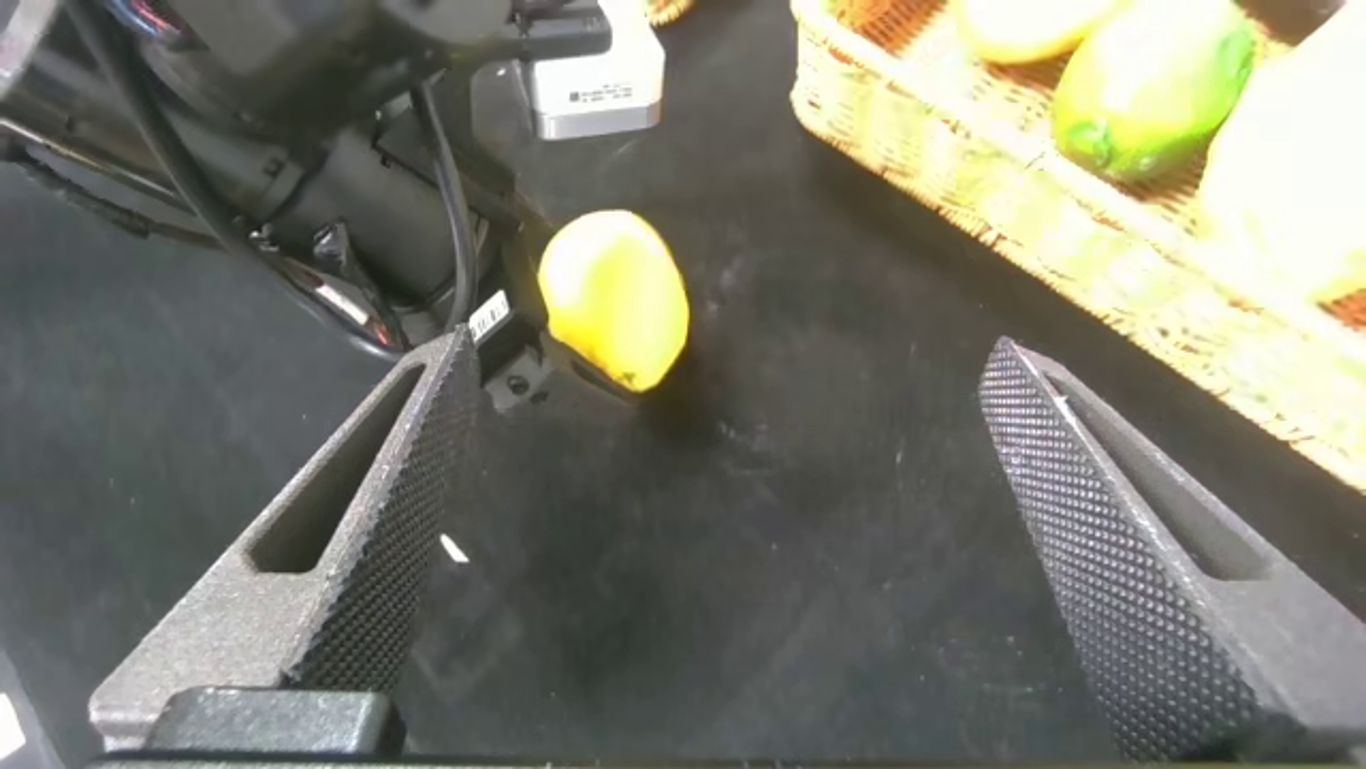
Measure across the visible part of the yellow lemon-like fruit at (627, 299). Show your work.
Actual size ≈ 7.0 cm
Opposite edges: (551, 244), (684, 340)
Size in the image = sqrt((684 - 551)^2 + (340 - 244)^2) = 164 px
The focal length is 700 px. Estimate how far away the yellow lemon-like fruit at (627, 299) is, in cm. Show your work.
Depth = focal length * actual size / size in the image = 700 * 7.0 / 164 = 29.9 cm
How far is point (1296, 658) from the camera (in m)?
0.073
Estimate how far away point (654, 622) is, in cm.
28.9
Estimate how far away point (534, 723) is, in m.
0.285
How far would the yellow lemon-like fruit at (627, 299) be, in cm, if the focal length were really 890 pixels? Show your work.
Depth = focal length * actual size / size in the image = 890 * 7.0 / 164 = 38.0 cm
